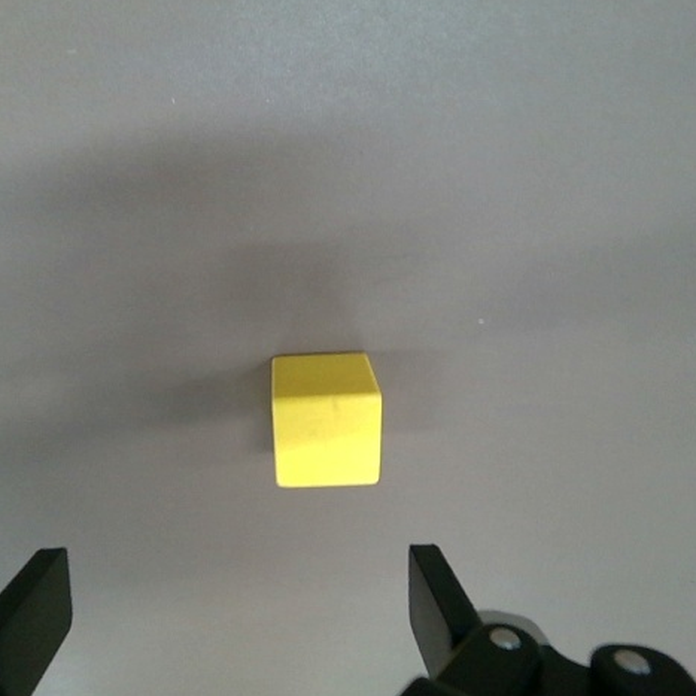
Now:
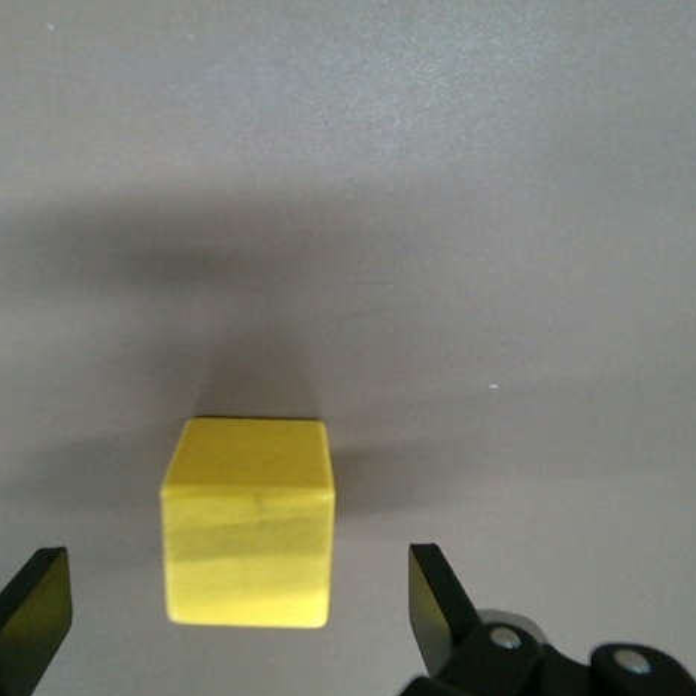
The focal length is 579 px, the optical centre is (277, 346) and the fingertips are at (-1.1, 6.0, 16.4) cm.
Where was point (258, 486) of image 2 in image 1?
[332, 395]
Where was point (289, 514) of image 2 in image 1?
[353, 411]
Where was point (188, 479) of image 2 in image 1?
[285, 394]
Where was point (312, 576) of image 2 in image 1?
[369, 449]
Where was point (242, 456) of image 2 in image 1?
[317, 379]
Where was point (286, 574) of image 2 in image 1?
[352, 449]
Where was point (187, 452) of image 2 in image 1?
[279, 378]
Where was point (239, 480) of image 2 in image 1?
[318, 392]
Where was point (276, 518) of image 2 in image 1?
[345, 414]
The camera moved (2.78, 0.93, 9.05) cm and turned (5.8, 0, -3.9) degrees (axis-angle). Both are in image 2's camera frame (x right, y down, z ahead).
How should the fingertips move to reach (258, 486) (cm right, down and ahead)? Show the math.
In image 1: (332, 395)
Lens distortion: small
Corrected for the turn = (332, 395) rotated by (-5.8, 0, 3.9) degrees = (327, 458)
Disparity in x = 327 - 258 = 69 px
Pixels from centre = 327 - 277 = 50 px
Depth = (focal length * move right - pixels from centre * move ahead) / disparity = (579 * 2.78 - 50 * 9.05) / 69 = (1609.62 - 452.5) / 69 = 1157.12 / 69 = 16.8 cm
Right of the camera = (x - centre x) * depth / focal length = (258 - 277) * 16.8 / 579 = -0.6 cm
Down from the camera = (y - centre y) * depth / focal length = (486 - 346) * 16.8 / 579 = 4.1 cm
Offset = (right, down, depth) - fingertips = (-0.6, 4.1, 16.8) - (-1.1, 6.0, 16.4) = (0.5, -1.9, 0.4) cm
Between the fingers? no
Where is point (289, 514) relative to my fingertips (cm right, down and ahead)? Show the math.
In image 1: (353, 411)
Lens distortion: small
Corrected for the turn = (353, 411) rotated by (-5.8, 0, 3.9) degrees = (348, 476)
Disparity in x = 348 - 289 = 59 px
Pixels from centre = 348 - 277 = 71 px
Depth = (focal length * move right - pixels from centre * move ahead) / disparity = (579 * 2.78 - 71 * 9.05) / 59 = (1609.62 - 642.55) / 59 = 967.07 / 59 = 16.4 cm
Right of the camera = (x - centre x) * depth / focal length = (289 - 277) * 16.4 / 579 = 0.3 cm
Down from the camera = (y - centre y) * depth / focal length = (514 - 346) * 16.4 / 579 = 4.8 cm
Offset = (right, down, depth) - fingertips = (0.3, 4.8, 16.4) - (-1.1, 6.0, 16.4) = (1.4, -1.2, 0.0) cm
Between the fingers? maybe
